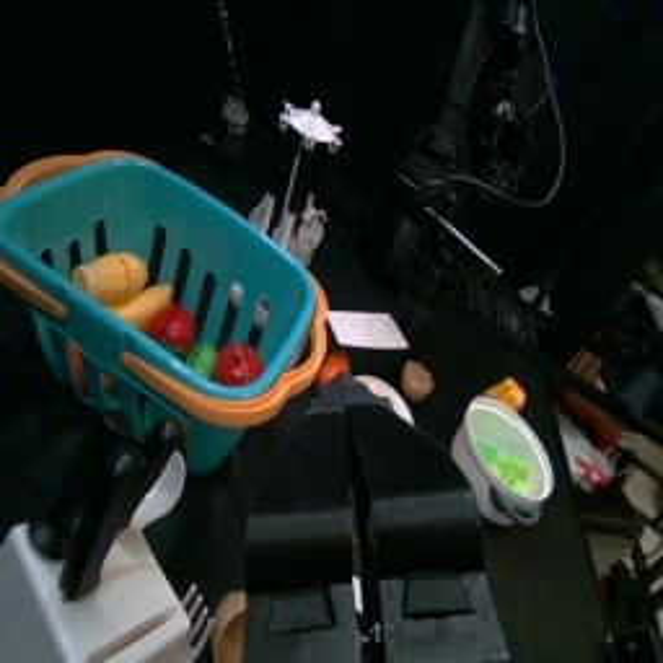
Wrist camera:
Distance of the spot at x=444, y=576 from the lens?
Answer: Approximately 0.071m
